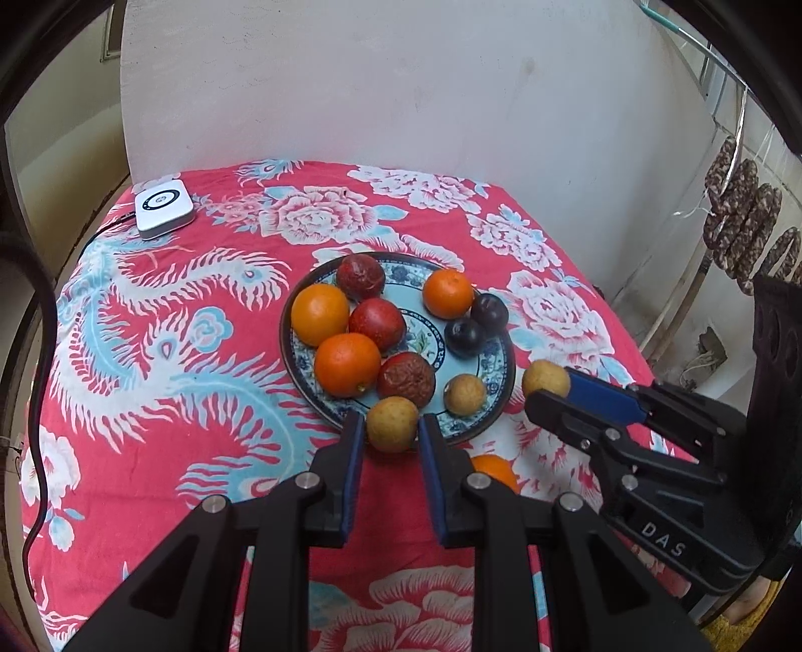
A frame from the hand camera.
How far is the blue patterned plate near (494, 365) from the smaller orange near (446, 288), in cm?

Around 5.9 centimetres

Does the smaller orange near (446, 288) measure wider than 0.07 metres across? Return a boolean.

False

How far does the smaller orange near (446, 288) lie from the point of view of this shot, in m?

Around 0.194 metres

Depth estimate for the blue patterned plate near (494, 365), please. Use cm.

Around 19.3 centimetres

